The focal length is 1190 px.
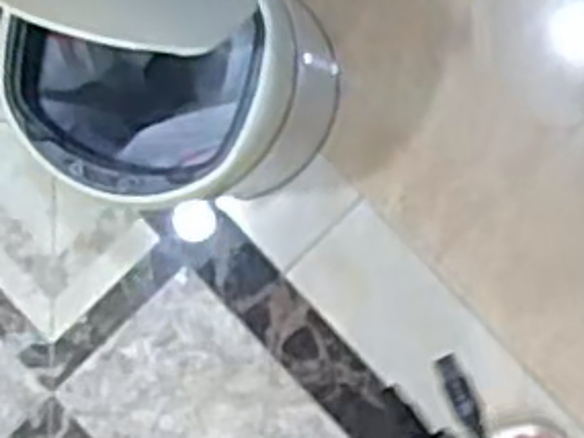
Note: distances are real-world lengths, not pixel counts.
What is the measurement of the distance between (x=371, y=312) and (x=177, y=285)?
0.717ft

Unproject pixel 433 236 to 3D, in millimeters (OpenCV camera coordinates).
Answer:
(151, 19, 1267)

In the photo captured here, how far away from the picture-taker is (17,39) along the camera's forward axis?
3.197 ft

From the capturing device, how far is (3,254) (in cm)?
135.9

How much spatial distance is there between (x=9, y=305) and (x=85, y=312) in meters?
0.099

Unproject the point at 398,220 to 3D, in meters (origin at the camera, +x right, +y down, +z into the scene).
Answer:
(0.114, 0.001, 1.270)

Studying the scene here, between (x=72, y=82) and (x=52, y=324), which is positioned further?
(x=52, y=324)

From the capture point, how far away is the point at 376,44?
4.179 feet

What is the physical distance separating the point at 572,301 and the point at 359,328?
22.8 centimetres

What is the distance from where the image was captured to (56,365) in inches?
53.39

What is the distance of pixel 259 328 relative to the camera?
130.7 cm

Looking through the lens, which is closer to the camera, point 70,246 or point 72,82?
point 72,82

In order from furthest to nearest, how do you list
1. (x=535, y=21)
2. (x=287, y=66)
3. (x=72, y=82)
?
(x=535, y=21)
(x=72, y=82)
(x=287, y=66)

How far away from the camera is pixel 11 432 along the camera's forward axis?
1.362 m

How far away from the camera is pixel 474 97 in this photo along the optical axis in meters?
1.263

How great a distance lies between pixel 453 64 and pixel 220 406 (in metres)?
0.450

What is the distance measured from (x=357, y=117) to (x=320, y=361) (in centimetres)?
26.7

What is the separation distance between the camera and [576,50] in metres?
1.243

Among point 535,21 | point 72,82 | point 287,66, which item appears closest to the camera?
point 287,66

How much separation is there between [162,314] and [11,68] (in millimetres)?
414

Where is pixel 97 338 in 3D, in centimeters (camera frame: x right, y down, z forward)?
(-21.6, 13.3, 134.1)

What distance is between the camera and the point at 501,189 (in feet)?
4.139
